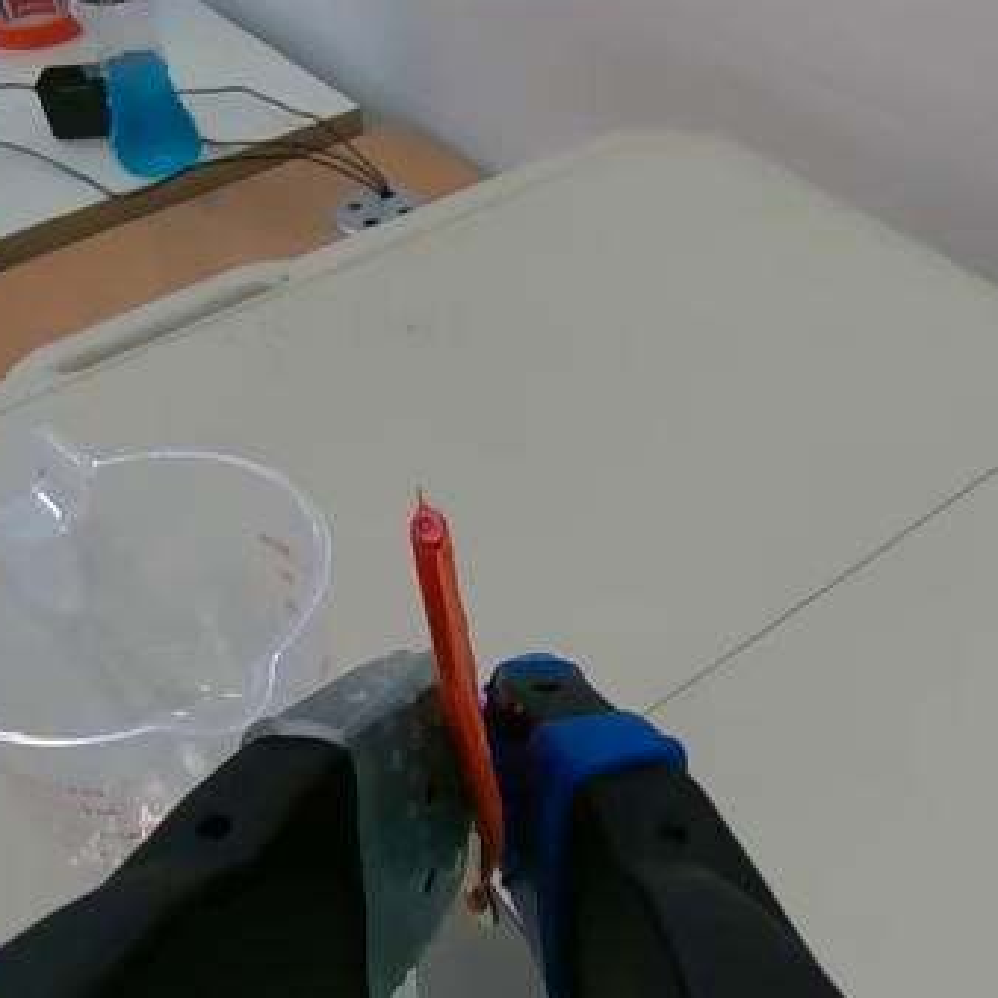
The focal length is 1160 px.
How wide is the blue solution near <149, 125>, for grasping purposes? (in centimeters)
around 5.9 centimeters
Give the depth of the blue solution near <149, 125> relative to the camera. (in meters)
around 0.919 meters
